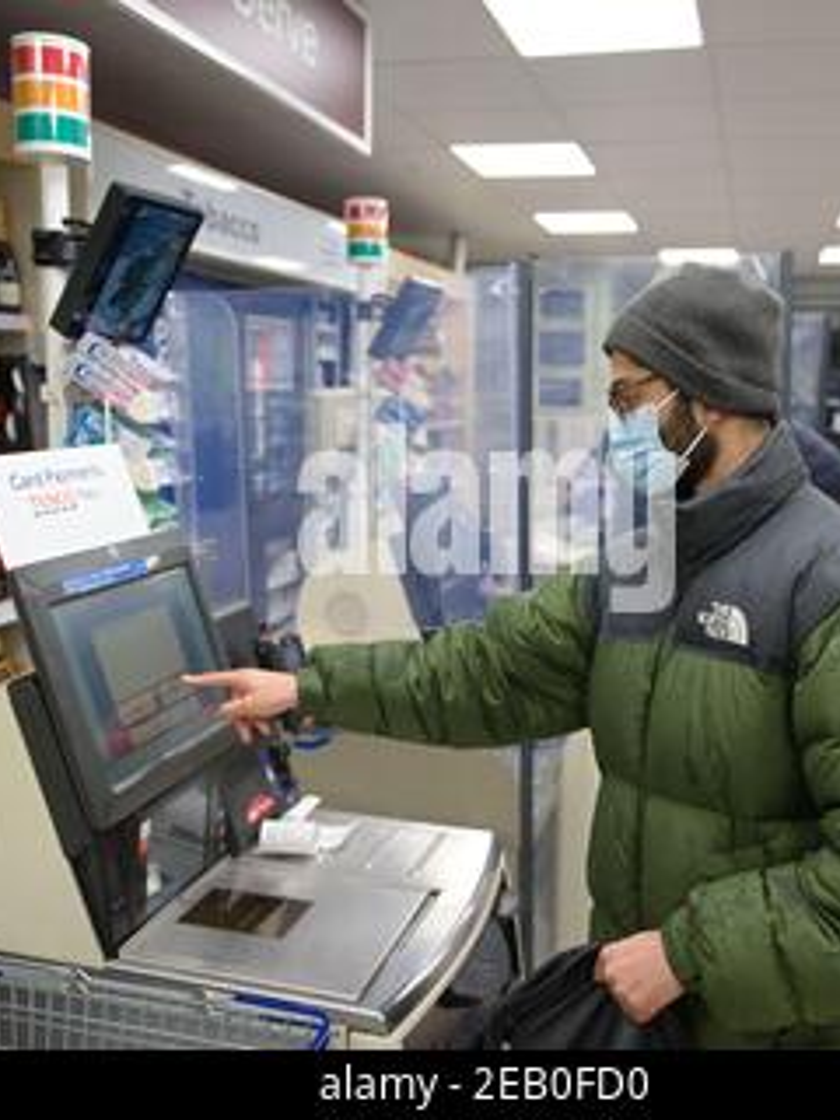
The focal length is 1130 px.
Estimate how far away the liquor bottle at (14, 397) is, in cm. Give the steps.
Opposite edges: (9, 358), (19, 449)
Real span ~ 27.7 cm
Span in the image = sqrt((19 - 9)**2 + (449 - 358)**2) = 92 px
Distance from the camera = focal length * real span / span in the image = 1130 * 27.7 / 92 = 340.2 cm
